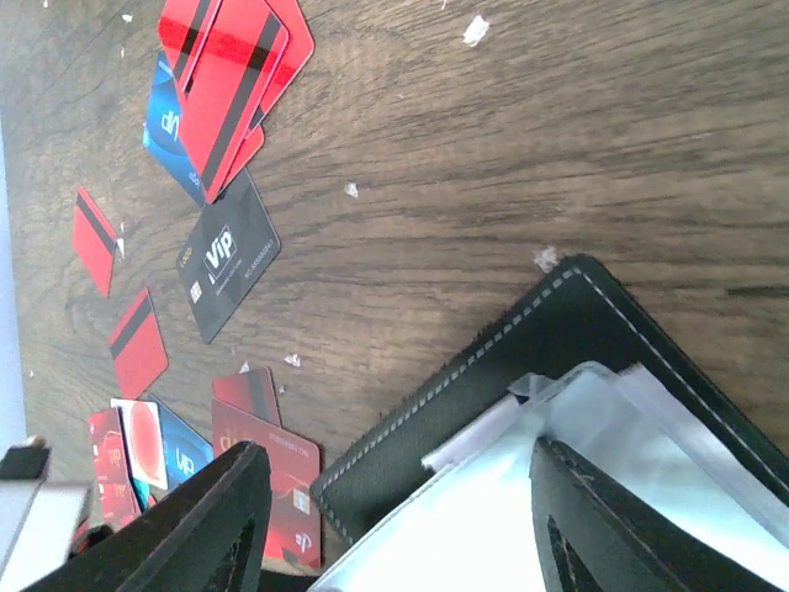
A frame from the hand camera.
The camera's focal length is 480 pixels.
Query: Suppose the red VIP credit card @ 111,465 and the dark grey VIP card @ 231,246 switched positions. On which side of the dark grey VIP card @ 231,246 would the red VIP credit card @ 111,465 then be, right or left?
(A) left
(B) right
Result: (B) right
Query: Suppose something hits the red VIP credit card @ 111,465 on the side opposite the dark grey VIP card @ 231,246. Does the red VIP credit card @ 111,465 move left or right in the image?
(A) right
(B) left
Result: (A) right
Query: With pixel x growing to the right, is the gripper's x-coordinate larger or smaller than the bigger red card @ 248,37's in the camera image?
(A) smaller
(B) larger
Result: (B) larger
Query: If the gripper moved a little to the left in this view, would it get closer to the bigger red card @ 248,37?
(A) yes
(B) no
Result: (A) yes
